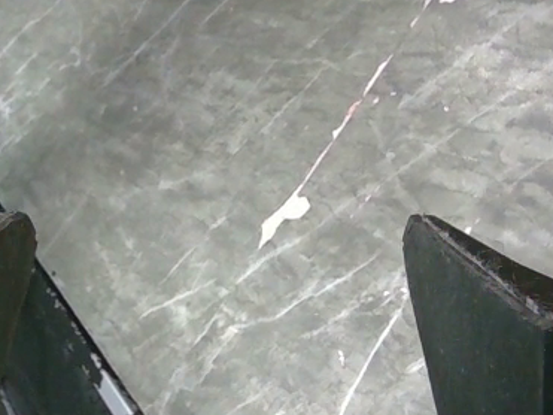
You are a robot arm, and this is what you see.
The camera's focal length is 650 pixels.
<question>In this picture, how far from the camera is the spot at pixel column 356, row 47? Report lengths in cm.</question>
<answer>I'd say 33.1 cm.</answer>
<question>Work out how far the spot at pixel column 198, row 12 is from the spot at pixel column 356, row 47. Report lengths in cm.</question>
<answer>Roughly 13.2 cm.</answer>
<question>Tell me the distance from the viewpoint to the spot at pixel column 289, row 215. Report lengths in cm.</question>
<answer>Approximately 32.0 cm.</answer>
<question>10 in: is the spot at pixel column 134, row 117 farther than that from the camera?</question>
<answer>yes</answer>
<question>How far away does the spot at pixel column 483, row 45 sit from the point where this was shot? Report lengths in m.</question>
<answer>Roughly 0.291 m.</answer>
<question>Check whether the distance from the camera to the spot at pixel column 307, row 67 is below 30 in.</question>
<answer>yes</answer>
